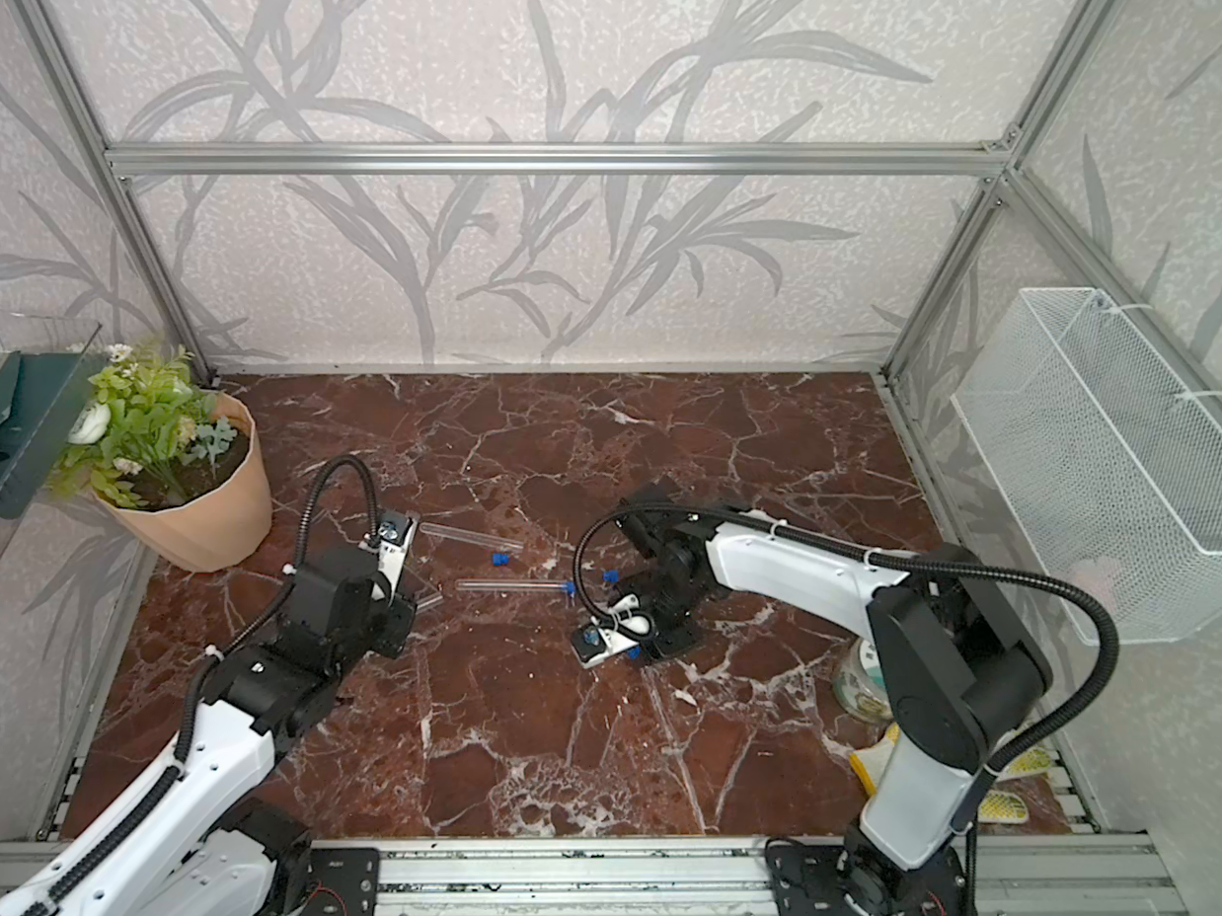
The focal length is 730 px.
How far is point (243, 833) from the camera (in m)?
0.648
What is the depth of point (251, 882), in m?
0.611
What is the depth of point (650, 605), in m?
0.792
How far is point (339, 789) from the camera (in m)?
0.816
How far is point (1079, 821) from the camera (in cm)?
81.9
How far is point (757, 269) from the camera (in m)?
1.129
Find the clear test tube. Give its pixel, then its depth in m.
(482, 585), 0.972 m
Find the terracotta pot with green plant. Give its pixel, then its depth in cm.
(181, 469), 95.3 cm
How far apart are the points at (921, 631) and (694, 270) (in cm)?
75.6
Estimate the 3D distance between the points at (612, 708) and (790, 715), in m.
0.213
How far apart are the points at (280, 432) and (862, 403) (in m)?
0.947
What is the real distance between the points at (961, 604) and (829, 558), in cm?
9.2
